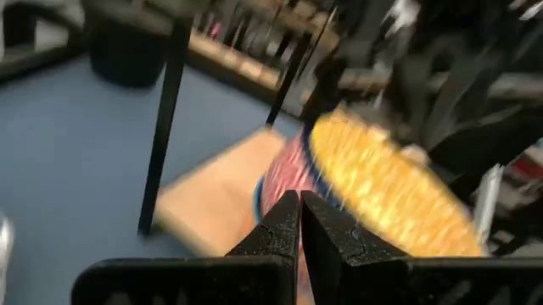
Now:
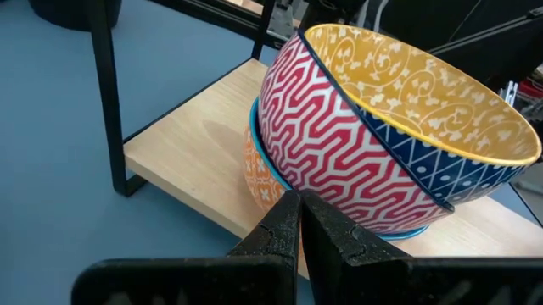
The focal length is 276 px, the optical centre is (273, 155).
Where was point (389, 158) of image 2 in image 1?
hidden
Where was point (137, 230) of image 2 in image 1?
hidden
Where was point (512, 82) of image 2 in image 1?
[498, 165]
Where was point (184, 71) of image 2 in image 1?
[207, 130]
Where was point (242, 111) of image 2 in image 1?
[253, 174]
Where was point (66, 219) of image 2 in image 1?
[96, 252]
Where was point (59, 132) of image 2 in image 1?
[100, 175]
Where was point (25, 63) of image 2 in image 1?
[82, 113]
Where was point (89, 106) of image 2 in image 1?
[126, 154]
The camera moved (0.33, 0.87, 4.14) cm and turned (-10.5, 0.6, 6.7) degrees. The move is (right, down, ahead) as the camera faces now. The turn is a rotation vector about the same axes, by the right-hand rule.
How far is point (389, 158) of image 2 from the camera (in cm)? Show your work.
Same point in image 1: hidden, so can't triangulate
Estimated depth ≈ 9.7 cm
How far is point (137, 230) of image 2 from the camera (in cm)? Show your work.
Same point in image 1: hidden, so can't triangulate
Estimated depth ≈ 18.5 cm
